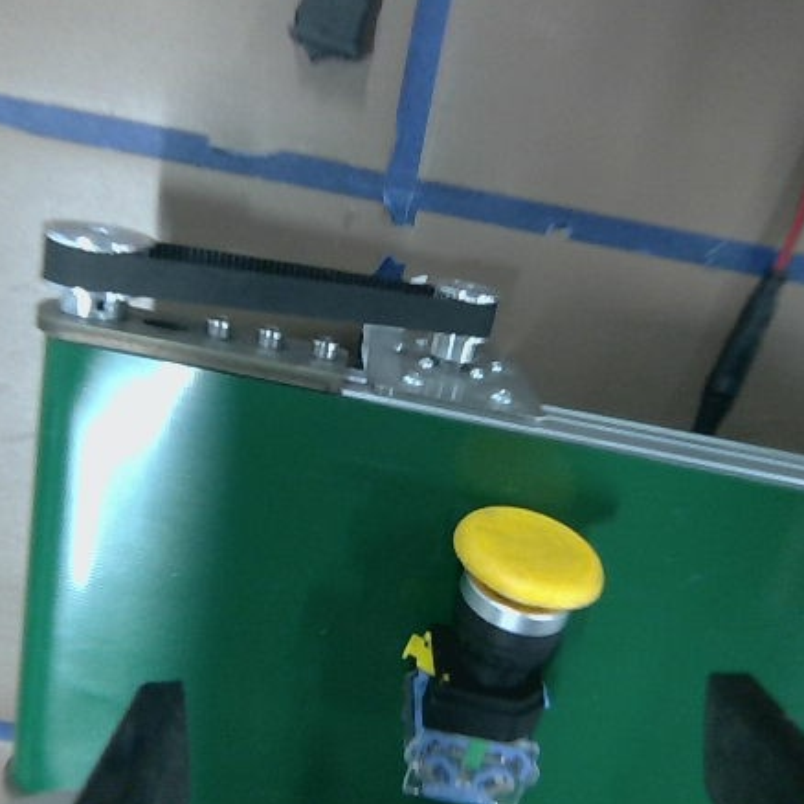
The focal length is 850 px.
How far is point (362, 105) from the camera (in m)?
0.26
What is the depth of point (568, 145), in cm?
26.8
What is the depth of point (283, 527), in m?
0.23
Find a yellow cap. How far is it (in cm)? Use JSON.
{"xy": [516, 551], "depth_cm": 21.8}
